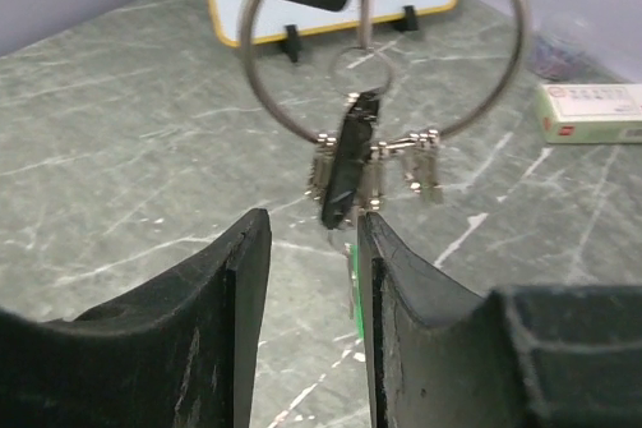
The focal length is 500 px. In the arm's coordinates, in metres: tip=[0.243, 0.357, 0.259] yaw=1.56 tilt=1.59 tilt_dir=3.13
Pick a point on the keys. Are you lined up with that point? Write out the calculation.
Keys: pixel (355, 170)
Spot straight below the gripper: (320, 425)
Offset right in the image ≈ 0.011 m
Offset up in the image ≈ 0.020 m
Image right, in the arm's axes = (cos(yaw), sin(yaw)) = (cos(1.56), sin(1.56)) = (0.011, 1.000)
Image up, in the arm's axes = (-sin(yaw), cos(yaw)) = (-1.000, 0.011)
Move = offset right × image right + offset up × image up = 0.011 × (0.011, 1.000) + 0.020 × (-1.000, 0.011) = (-0.020, 0.011) m
Goal = tip + move = (0.243, 0.357) + (-0.020, 0.011) = (0.223, 0.368) m
Length of the move = √((-0.020)² + 0.011²) = 0.023 m
Lined up (within 0.02 m)? 0.023 ≥ 0.02, so no
